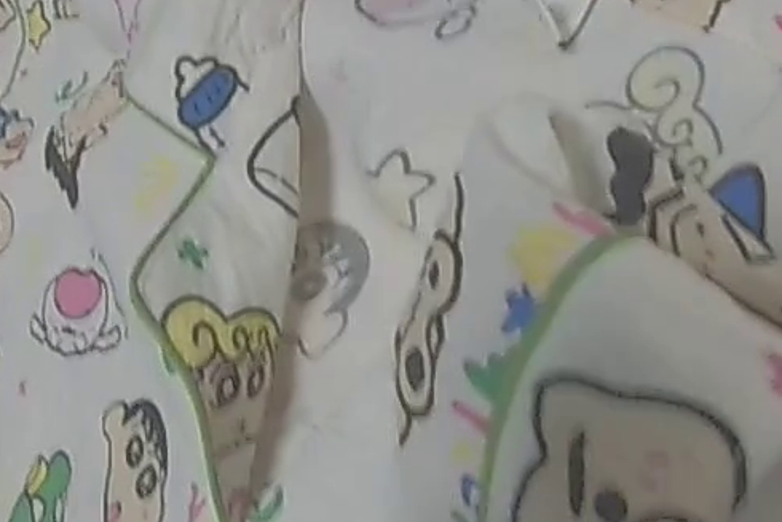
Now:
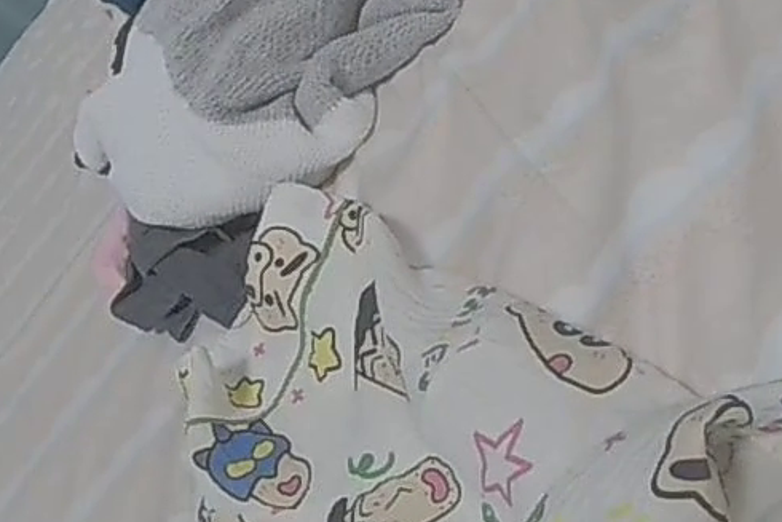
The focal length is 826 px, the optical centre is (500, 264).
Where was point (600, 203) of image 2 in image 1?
out of view
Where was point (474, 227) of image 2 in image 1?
out of view
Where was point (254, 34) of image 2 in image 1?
out of view
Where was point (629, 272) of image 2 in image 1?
out of view
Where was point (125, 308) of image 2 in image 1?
out of view
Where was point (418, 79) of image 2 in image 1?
out of view
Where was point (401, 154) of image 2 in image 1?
out of view
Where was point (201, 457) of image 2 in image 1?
out of view
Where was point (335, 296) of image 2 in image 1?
out of view
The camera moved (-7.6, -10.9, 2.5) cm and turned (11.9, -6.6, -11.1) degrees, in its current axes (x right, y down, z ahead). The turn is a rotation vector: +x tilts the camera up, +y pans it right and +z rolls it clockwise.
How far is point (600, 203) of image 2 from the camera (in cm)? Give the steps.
Same point in image 1: out of view, so can't triangulate
Depth by eye ≈ 31.5 cm
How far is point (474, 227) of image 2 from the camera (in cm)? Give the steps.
Same point in image 1: out of view, so can't triangulate
Depth by eye ≈ 34.8 cm
